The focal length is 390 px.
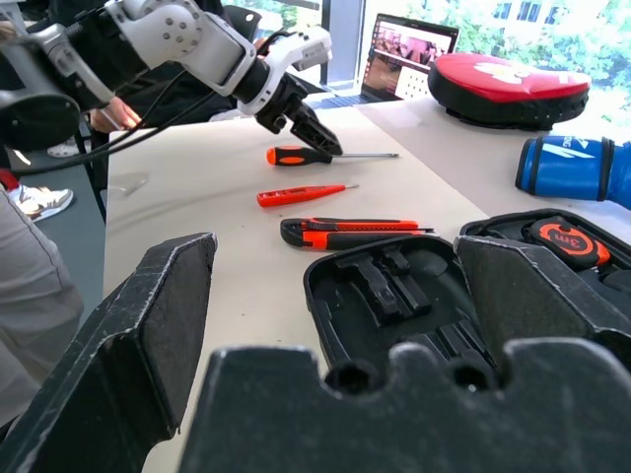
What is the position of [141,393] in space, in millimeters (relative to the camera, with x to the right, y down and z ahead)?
(-27, 26, 62)

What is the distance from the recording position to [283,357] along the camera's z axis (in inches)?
2.05

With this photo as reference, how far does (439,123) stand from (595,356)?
58.8cm

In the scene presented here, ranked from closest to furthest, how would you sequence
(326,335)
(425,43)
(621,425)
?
(621,425), (326,335), (425,43)

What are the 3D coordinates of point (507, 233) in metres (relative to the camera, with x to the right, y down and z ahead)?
(0.181, -0.002, 0.356)

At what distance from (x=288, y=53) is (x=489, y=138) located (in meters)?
0.316

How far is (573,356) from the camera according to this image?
0.051 m

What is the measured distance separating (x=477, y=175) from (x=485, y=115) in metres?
0.135

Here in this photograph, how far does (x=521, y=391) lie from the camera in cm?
4.7

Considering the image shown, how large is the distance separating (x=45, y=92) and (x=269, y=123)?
0.209m

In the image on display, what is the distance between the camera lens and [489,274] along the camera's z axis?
8.7 cm

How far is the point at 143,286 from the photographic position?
0.067 m

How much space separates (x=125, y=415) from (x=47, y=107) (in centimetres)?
30.7

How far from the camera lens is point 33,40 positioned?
0.291 meters

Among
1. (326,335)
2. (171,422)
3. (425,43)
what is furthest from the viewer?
(425,43)

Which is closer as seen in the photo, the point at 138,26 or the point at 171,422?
the point at 171,422

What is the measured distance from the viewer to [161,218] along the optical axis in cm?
39.0

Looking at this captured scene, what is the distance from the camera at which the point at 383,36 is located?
1.108m

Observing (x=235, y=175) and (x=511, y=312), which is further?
(x=235, y=175)

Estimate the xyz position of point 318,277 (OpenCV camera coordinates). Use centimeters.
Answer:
(0.6, 3.3, 30.6)

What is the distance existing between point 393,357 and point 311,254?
29.8 centimetres

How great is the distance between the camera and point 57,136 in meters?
0.302

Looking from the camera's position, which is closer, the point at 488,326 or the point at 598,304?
the point at 598,304
